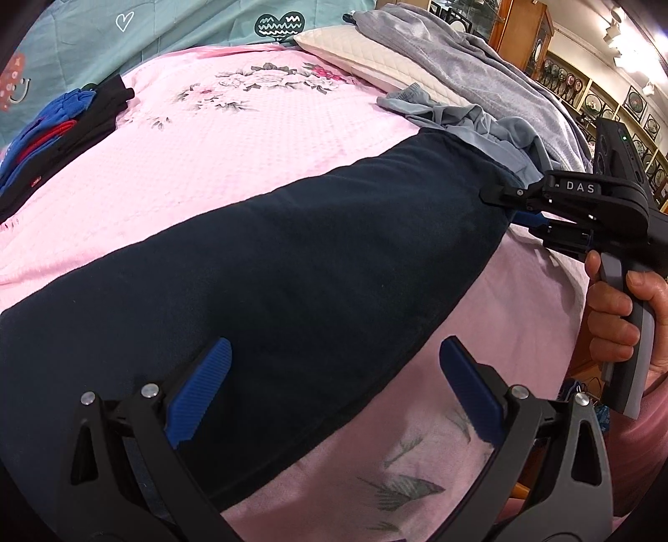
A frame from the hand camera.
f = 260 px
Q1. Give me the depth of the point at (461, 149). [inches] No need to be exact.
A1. 8 in

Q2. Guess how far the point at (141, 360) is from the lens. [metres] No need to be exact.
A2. 0.09 m

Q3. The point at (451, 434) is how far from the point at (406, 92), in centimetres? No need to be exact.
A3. 49 cm

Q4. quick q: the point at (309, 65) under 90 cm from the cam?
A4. yep

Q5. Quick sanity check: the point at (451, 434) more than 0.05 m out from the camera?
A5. yep

